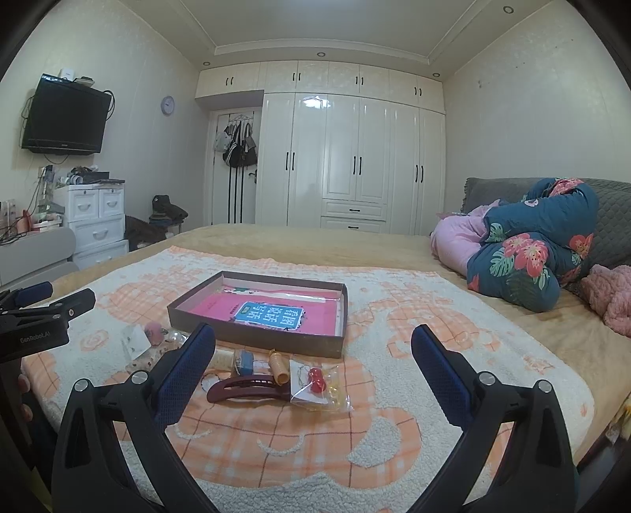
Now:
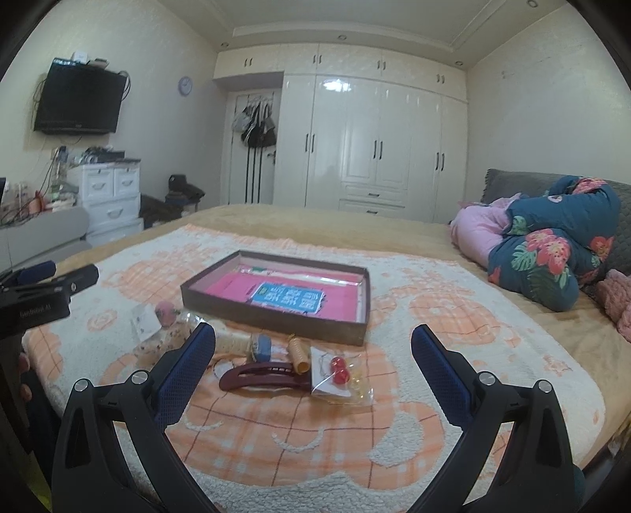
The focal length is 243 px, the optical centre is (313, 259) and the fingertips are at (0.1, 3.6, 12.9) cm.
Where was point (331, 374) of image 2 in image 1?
[308, 383]
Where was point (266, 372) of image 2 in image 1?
[249, 384]
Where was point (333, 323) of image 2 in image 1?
[312, 337]
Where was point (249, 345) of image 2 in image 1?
[233, 360]
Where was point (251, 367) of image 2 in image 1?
[236, 381]
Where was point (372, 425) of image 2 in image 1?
[350, 429]
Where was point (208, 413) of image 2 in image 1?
[197, 423]
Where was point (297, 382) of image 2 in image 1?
[278, 392]
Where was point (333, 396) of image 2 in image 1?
[311, 404]
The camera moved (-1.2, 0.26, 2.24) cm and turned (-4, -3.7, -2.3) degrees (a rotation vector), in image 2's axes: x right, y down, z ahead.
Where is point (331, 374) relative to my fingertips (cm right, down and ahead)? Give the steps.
In image 1: (308, 383)
Lens distortion: too large to triangulate
Estimated depth ≈ 22.0 cm
Right of the camera ≈ 1.8 cm
Down from the camera ≈ 11.3 cm
Offset = (right, down, depth) - fingertips = (1.8, 11.3, 22.0) - (0.1, 3.6, 12.9) = (1.7, 7.7, 9.1) cm
Between the fingers? no
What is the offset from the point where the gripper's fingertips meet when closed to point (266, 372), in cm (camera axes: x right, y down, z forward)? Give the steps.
In image 1: (249, 384)
Lens distortion: too large to triangulate
Estimated depth ≈ 23.9 cm
Right of the camera ≈ -5.0 cm
Down from the camera ≈ 12.2 cm
Offset = (right, down, depth) - fingertips = (-5.0, 12.2, 23.9) - (0.1, 3.6, 12.9) = (-5.1, 8.6, 11.0) cm
Between the fingers? no
